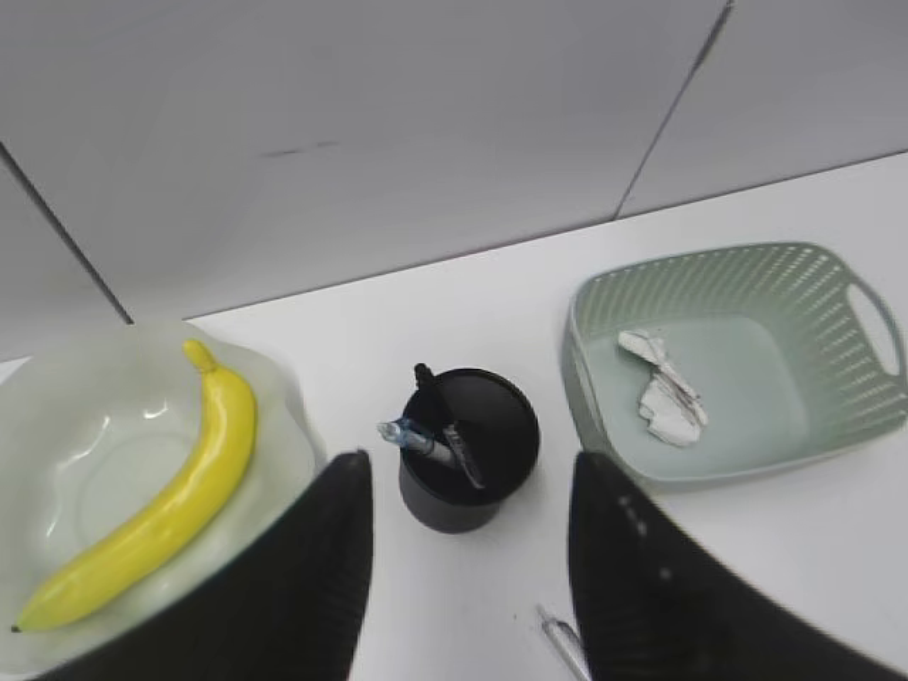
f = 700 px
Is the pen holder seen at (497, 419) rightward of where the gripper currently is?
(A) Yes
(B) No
A
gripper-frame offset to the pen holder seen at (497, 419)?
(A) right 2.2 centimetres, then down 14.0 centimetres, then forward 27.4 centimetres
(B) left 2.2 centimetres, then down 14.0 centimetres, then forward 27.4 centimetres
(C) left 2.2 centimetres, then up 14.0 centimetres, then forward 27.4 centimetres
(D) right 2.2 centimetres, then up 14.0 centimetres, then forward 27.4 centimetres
A
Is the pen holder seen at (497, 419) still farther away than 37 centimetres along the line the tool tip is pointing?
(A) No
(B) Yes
A
